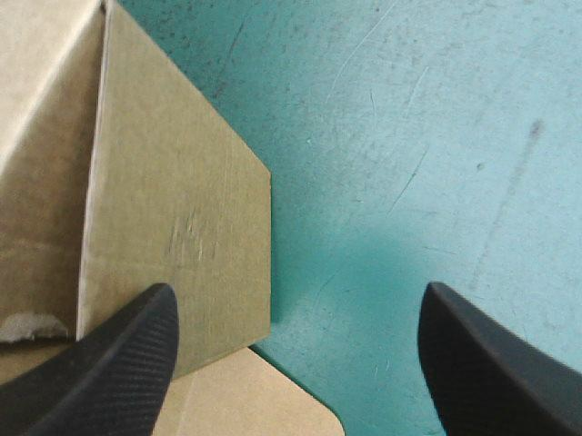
Distance between the spot at pixel (130,369) and the spot at pixel (313,412) please
Use centimetres. Leave out the unit. 20.6
Which of the spot at pixel (557,371) and the spot at pixel (313,412) is at the greater distance from the camera? spot at pixel (313,412)
Is the spot at pixel (130,369) more in the foreground than the spot at pixel (291,205)? Yes
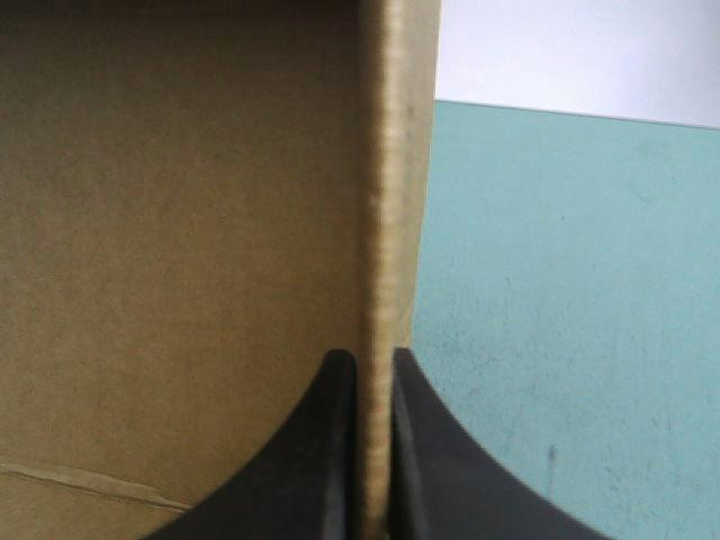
Distance between the spot at pixel (521,514) and the spot at pixel (521,426) please
Use centimetres. Leave out the unit. 37.9
Which of the spot at pixel (505,443) and the spot at pixel (711,86) is at the greater distance from the camera? spot at pixel (711,86)
Is the spot at pixel (521,514) more in the foreground than the spot at pixel (464,360)? Yes
